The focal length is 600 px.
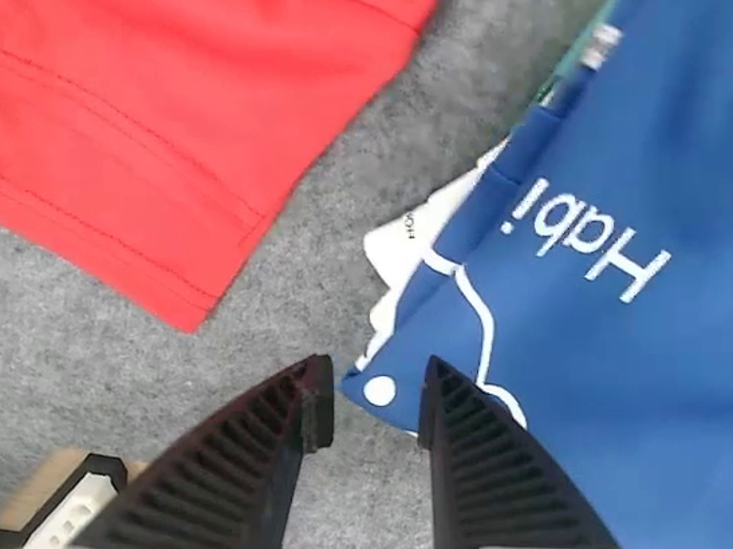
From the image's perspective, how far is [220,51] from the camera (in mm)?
202

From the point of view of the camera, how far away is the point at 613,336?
0.183 metres

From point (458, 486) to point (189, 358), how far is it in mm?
174

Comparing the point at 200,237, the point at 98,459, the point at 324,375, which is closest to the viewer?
the point at 324,375

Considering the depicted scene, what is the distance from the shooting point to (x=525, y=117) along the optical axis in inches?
6.49

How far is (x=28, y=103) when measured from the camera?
0.208 metres

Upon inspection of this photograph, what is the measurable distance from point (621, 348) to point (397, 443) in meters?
0.111

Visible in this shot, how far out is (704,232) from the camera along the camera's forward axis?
0.556 ft

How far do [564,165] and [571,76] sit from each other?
23mm

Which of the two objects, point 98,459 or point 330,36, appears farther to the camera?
point 98,459

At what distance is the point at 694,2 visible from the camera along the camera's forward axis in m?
0.139

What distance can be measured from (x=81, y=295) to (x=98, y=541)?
17.3 cm

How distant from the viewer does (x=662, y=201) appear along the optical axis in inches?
6.51

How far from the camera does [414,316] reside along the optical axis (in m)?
0.187

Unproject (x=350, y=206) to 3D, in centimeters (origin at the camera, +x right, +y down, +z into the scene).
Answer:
(-0.6, -2.5, 22.1)

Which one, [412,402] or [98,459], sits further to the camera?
[98,459]

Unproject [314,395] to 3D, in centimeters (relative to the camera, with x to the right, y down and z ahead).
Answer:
(-1.0, 2.4, 11.8)

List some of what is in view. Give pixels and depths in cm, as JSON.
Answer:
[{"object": "printed shirt", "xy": [655, 222], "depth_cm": 17.0}]
